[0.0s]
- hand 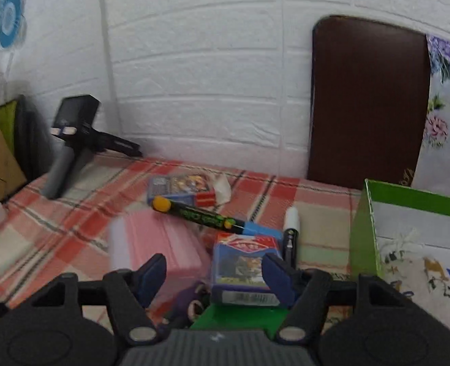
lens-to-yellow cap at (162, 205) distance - 9.8 inches
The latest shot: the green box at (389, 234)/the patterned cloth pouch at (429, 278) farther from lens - the green box
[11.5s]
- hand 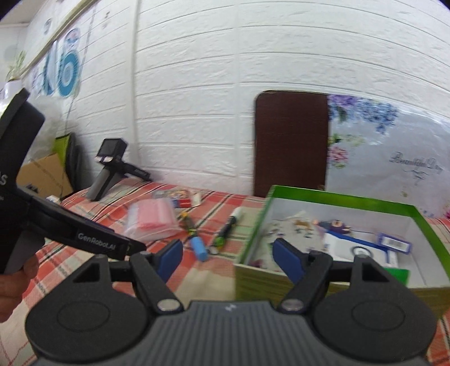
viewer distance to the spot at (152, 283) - 2.6 inches
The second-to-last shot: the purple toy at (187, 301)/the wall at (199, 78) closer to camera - the purple toy
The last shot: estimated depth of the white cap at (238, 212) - 15.9 inches
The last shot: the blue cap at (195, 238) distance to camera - 12.3 inches
